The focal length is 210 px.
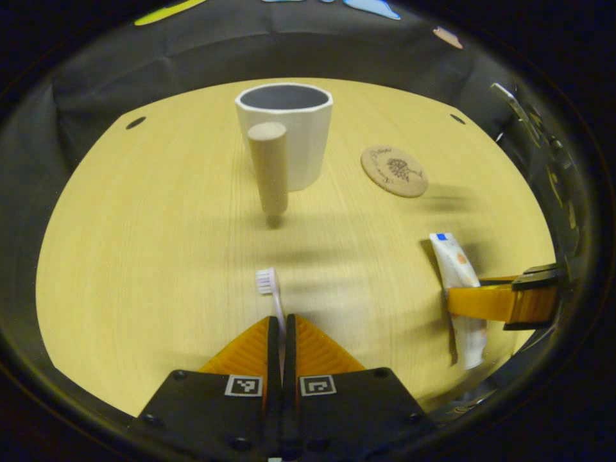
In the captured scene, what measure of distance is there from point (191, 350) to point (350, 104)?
1.840 ft

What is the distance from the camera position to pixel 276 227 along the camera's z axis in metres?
0.222

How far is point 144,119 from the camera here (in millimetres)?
333

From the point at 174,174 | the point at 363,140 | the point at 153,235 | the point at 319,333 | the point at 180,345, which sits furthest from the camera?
the point at 363,140

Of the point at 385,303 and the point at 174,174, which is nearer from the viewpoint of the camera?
the point at 385,303

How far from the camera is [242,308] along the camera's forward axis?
17.7cm

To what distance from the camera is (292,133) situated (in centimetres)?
17.4

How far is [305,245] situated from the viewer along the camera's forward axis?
216mm

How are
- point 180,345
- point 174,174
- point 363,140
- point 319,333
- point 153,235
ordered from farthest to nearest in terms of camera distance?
point 363,140 > point 174,174 > point 153,235 > point 180,345 > point 319,333

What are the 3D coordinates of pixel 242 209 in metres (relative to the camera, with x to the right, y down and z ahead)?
(-0.076, -0.029, 0.228)

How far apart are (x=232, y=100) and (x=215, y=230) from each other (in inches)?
15.17

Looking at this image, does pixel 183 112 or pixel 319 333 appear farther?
pixel 183 112

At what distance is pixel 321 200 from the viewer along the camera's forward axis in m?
0.245

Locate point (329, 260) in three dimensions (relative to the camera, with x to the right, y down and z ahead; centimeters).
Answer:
(2.3, 3.5, 21.1)

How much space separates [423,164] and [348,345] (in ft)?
1.071

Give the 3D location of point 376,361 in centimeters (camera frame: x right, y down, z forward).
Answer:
(7.9, 15.3, 16.4)

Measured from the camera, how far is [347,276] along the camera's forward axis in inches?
8.09

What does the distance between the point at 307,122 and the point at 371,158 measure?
0.154 meters

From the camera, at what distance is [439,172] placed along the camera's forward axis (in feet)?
0.961

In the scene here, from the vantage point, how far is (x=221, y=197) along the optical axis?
9.13 inches

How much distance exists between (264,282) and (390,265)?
0.457 ft

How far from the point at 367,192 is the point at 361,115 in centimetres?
23.2
